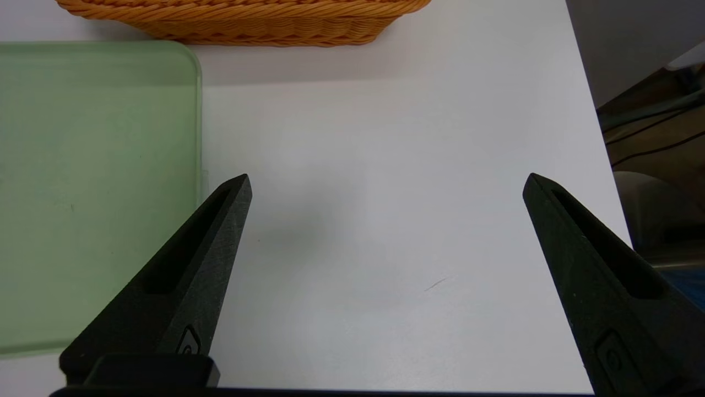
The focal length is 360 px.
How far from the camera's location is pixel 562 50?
39.4cm

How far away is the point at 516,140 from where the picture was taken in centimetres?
36.0

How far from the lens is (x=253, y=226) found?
0.314 m

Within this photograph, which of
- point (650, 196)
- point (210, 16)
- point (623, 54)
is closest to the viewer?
point (210, 16)

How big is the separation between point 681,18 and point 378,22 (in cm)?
62.8

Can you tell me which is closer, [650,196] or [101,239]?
[101,239]

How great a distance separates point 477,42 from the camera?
1.269 feet

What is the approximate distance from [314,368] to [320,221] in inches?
4.76

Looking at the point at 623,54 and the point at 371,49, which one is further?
the point at 623,54

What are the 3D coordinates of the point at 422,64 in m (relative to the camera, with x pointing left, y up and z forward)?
(-0.070, 0.143, 0.373)

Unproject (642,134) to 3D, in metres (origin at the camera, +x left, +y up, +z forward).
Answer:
(-0.520, 0.120, 0.641)

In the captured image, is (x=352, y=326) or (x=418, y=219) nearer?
(x=352, y=326)

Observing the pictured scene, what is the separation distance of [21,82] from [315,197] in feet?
0.946

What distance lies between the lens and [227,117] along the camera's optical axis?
0.337m

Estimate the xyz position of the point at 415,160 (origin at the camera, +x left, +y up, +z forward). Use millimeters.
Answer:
(-57, 38, 344)

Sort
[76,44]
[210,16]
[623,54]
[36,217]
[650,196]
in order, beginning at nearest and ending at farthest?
[210,16] → [36,217] → [76,44] → [623,54] → [650,196]

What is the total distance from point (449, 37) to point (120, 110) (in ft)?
1.103

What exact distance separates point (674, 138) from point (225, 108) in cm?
72.8

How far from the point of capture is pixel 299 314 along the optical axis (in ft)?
0.979

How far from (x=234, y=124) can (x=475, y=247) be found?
9.89 inches

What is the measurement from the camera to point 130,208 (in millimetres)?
305

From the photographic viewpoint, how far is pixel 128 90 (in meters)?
0.332

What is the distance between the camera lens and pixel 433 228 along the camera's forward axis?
0.328 m
